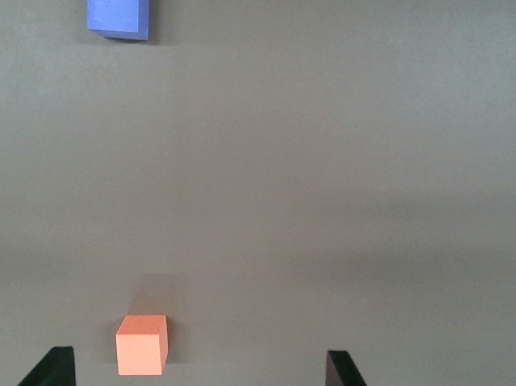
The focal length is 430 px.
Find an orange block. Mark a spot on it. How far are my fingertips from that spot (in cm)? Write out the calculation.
Where the fingertips would meet: at (204, 357), depth ≈ 16.4 cm
Orange block: at (141, 343), depth ≈ 58.9 cm
Ahead = object depth - fingertip depth = 58.9 - 16.4 = 42.5 cm
Right of the fingertips ≈ -11.4 cm
Down from the fingertips ≈ 13.5 cm
Distance = √(ahead² + right² + down²) = √(42.5² + (-11.4)² + 13.5²) = 46.0 cm
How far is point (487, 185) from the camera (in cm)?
59.5
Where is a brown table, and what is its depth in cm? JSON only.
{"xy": [374, 157], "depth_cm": 58.6}
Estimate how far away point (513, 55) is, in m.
0.556
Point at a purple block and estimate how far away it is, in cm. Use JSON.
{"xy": [118, 8], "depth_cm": 49.1}
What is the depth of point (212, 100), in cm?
56.9
